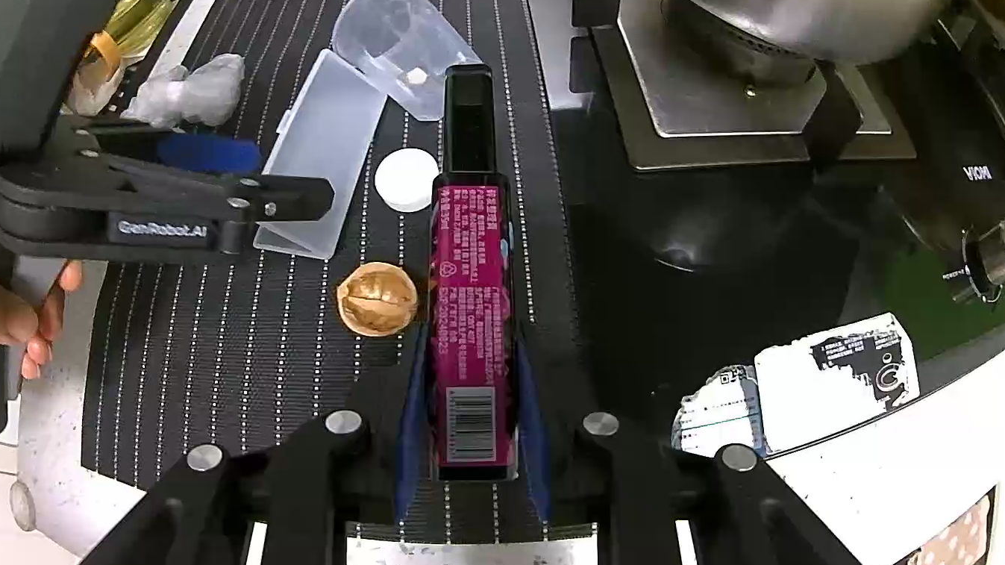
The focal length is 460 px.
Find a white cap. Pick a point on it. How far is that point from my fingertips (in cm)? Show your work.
Where the fingertips would meet: at (470, 350), depth ≈ 12.9 cm
White cap: at (406, 176), depth ≈ 23.0 cm
Forward = object depth − fingertip depth = 23.0 − 12.9 = 10.1 cm
Right of the fingertips ≈ -3.1 cm
Down from the fingertips ≈ -6.0 cm
Straight-line distance = √(forward² + right² + down²) = √(10.1² + (-3.1)² + (-6.0)²) = 12.1 cm
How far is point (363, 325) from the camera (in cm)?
19.7
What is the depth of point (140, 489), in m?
0.179
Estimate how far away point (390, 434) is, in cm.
7.7
